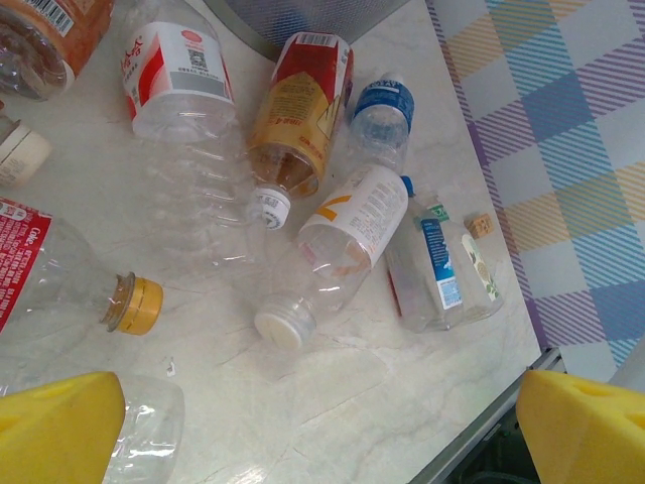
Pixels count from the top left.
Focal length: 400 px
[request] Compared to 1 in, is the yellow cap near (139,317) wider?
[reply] no
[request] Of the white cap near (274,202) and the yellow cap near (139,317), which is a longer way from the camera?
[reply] the white cap
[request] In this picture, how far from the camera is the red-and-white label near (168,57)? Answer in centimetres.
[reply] 24 cm
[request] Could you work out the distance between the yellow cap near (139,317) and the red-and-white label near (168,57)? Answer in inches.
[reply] 6 in
